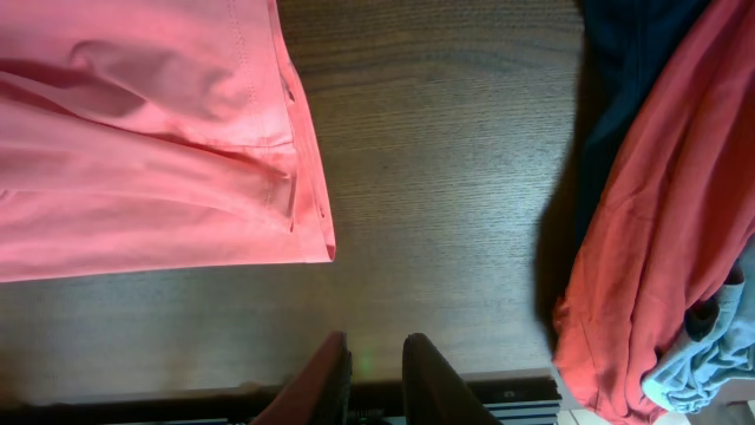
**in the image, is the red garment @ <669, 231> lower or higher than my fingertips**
The red garment @ <669, 231> is higher in the image.

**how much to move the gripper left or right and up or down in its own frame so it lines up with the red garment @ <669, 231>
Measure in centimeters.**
The gripper should go 17.6 cm right and 3.4 cm down.

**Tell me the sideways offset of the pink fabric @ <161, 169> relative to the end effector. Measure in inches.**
I'd say 5.7 in left.

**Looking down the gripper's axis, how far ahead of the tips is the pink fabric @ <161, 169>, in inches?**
Around 6.8 in forward.

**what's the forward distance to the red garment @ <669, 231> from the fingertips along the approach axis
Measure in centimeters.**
Looks like 13.1 cm.

